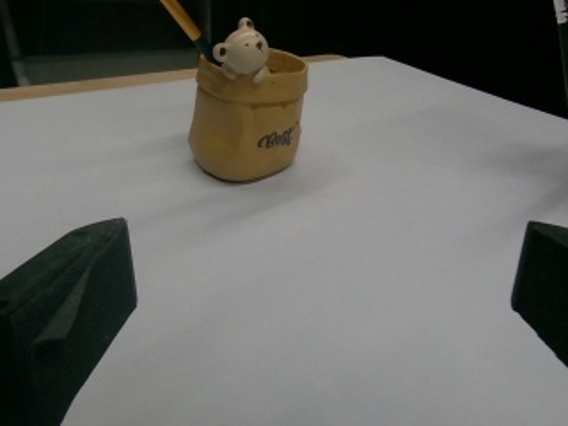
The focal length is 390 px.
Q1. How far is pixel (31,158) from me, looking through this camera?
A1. 27.9 cm

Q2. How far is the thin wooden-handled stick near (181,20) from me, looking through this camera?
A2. 22.5 cm

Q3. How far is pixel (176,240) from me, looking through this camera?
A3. 22.3 cm

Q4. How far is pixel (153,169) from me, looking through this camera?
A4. 28.4 cm

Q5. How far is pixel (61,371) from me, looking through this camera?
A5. 6.3 cm

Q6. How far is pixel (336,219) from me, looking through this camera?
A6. 25.7 cm

